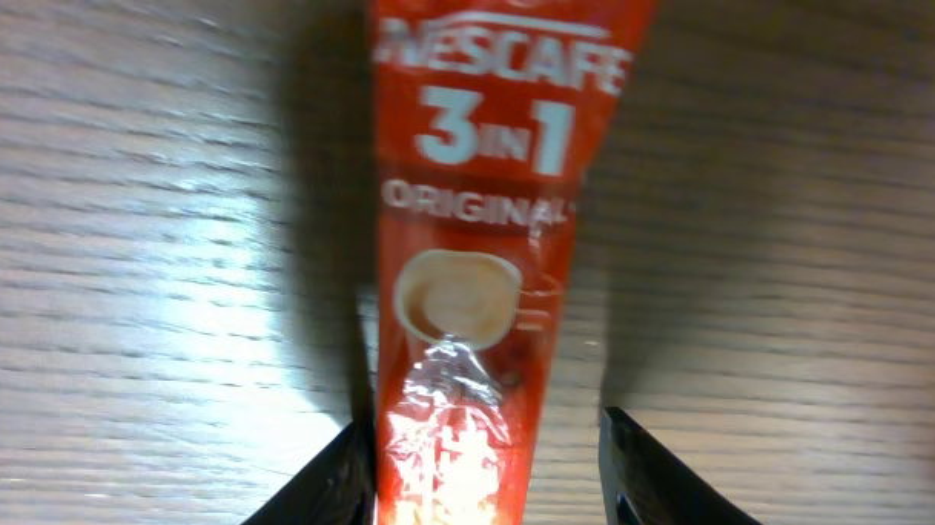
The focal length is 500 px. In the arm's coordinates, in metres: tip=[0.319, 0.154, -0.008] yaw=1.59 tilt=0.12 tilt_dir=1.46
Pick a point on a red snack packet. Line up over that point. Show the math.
Red snack packet: pixel (502, 71)
Where the gripper would land: (471, 457)
Gap right in the image ≈ 0.002 m
Gap up in the image ≈ 0.069 m
Image right, in the arm's axes = (cos(yaw), sin(yaw)) = (cos(1.59), sin(1.59)) = (-0.019, 1.000)
Image up, in the arm's axes = (-sin(yaw), cos(yaw)) = (-1.000, -0.019)
Move = gap right × image right + gap up × image up = 0.002 × (-0.019, 1.000) + 0.069 × (-1.000, -0.019) = (-0.069, 0.001) m
Target = tip + move = (0.319, 0.154) + (-0.069, 0.001) = (0.250, 0.155) m
Distance to move = √((-0.069)² + 0.001²) = 0.069 m
Lined up before the move (within 0.02 m)? 0.069 ≥ 0.02, so no
